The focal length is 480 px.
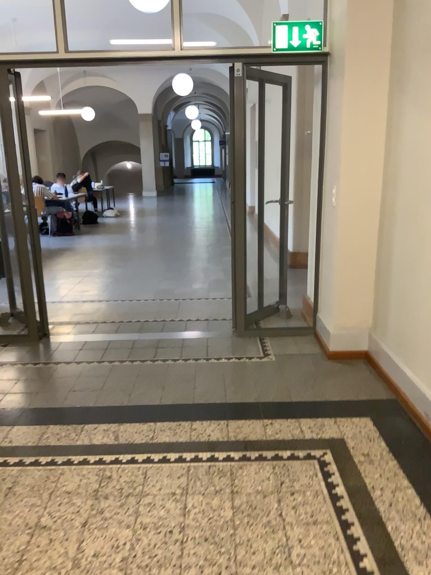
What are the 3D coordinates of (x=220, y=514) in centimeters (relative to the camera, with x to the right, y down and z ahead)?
(2, 97, 200)

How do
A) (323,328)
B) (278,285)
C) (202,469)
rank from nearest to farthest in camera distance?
(202,469), (323,328), (278,285)

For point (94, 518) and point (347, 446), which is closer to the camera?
point (94, 518)

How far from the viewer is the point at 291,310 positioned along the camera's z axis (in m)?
4.50

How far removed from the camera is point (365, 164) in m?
3.20

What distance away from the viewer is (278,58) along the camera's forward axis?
346 cm

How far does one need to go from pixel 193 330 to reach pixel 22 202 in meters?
1.75

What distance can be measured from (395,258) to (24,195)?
9.41 feet

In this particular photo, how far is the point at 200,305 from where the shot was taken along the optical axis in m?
4.73

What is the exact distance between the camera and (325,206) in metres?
3.63

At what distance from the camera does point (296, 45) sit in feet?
11.3

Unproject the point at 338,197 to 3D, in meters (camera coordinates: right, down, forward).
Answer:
(0.86, -0.58, 3.31)

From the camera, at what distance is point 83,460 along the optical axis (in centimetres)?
237

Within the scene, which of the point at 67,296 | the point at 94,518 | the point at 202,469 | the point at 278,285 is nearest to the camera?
the point at 94,518

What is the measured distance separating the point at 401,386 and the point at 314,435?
0.70 meters

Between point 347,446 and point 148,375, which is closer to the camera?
point 347,446

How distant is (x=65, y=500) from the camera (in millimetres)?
2096

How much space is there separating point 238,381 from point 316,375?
54cm

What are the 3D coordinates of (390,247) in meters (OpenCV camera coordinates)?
(1.14, -0.22, 3.12)

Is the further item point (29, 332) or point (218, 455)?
point (29, 332)

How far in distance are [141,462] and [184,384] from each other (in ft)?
2.80

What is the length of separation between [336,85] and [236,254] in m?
1.42

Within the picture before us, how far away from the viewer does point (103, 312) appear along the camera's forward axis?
15.0 feet
